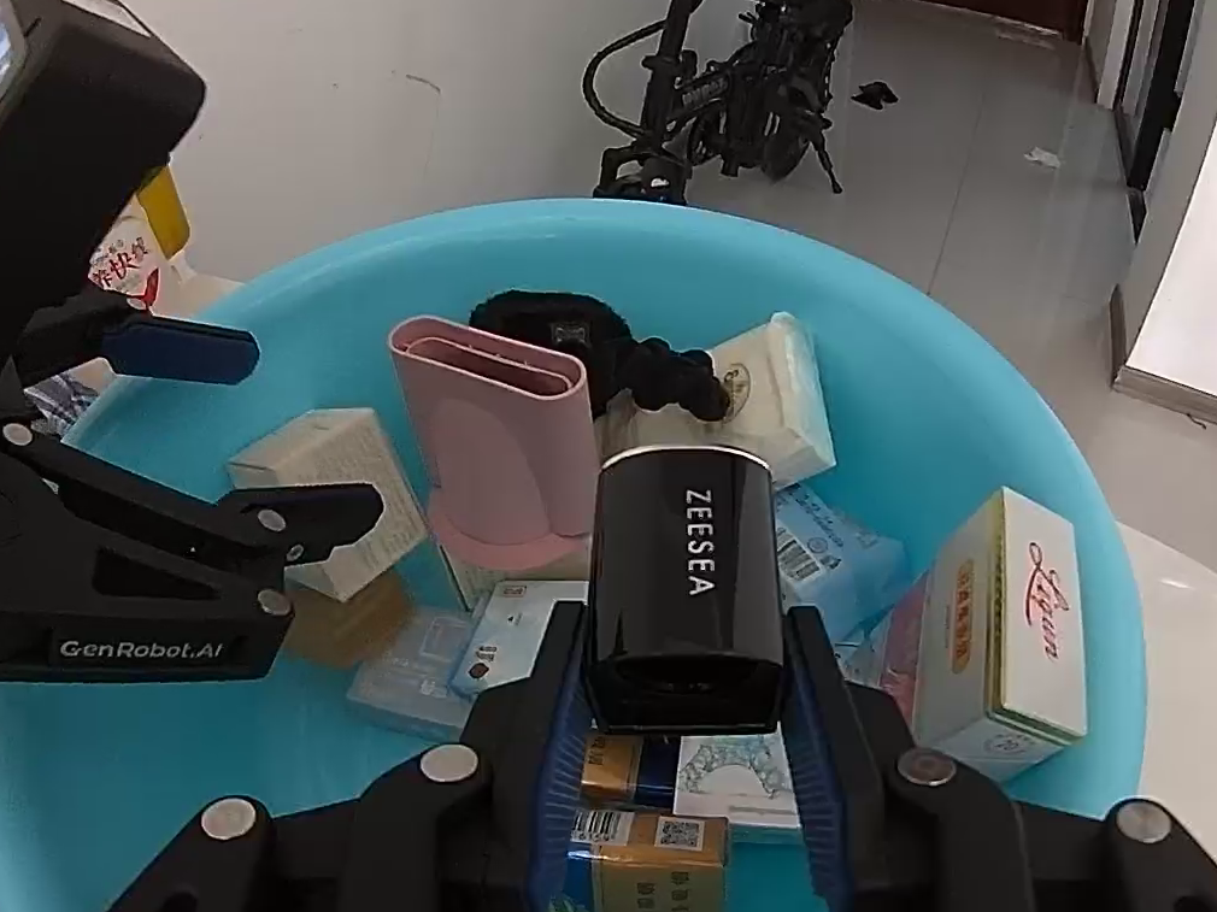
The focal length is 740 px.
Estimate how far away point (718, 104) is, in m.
1.36
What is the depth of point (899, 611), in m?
0.18
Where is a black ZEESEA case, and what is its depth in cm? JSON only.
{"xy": [688, 580], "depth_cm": 10.8}
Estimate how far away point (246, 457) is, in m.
0.22
